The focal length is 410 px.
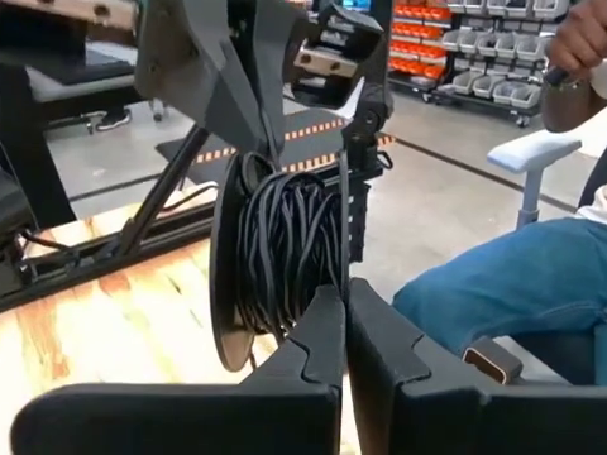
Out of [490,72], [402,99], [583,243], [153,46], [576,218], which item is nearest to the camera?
[153,46]

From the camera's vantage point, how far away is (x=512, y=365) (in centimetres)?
37.4

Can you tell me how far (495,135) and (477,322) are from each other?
2.779m

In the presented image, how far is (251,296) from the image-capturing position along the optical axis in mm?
124

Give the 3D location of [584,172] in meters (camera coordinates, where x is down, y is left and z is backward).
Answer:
(-0.343, -1.759, -2.519)

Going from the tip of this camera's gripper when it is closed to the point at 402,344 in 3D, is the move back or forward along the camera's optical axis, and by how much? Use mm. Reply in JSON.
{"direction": "back", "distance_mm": 40}

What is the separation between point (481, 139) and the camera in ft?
9.948

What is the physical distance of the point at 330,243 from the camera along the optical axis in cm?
11.9

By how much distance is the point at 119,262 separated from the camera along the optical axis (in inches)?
23.65

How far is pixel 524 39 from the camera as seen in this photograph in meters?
3.092

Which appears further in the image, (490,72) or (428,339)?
(490,72)

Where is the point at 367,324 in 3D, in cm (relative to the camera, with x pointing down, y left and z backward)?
(1.9, -1.2, -7.9)

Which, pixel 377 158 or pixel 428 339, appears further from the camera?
pixel 377 158

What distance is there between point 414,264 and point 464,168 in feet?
3.696

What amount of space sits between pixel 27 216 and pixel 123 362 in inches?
8.74

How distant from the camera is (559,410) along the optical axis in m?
0.035

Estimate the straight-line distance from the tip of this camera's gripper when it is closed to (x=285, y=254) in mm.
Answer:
24

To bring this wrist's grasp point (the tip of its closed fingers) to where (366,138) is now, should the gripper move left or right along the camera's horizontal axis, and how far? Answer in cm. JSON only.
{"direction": "right", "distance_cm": 10.9}

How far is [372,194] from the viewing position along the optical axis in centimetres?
241.0

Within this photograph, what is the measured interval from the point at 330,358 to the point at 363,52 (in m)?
0.209

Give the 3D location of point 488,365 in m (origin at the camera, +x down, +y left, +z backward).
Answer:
(0.131, -0.176, -0.383)

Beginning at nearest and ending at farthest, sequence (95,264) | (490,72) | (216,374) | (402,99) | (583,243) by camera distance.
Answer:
(216,374)
(95,264)
(583,243)
(490,72)
(402,99)

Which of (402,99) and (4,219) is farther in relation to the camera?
(402,99)

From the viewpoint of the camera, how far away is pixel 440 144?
299.0 centimetres

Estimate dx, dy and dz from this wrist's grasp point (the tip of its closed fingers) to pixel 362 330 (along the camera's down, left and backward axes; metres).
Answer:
(0.000, 0.000, 0.031)

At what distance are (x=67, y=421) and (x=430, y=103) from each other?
4.143 m

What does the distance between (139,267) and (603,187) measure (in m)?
0.962
